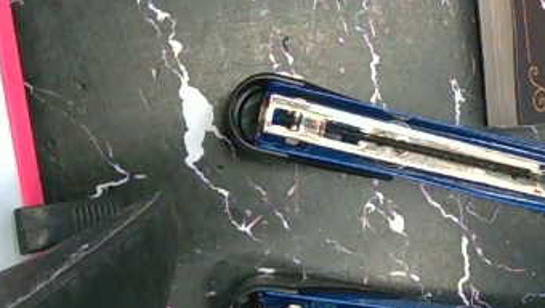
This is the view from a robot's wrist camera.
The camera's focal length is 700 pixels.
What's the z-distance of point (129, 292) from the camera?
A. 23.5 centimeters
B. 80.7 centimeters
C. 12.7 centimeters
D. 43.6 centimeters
C.
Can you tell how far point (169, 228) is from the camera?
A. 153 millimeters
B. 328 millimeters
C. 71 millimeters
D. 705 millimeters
A.
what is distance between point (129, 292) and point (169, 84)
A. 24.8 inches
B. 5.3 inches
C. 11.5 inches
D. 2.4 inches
B.
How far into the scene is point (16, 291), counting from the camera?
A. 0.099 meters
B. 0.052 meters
A.
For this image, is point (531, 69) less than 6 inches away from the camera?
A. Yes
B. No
B.
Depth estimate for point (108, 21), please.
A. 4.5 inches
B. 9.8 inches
B.
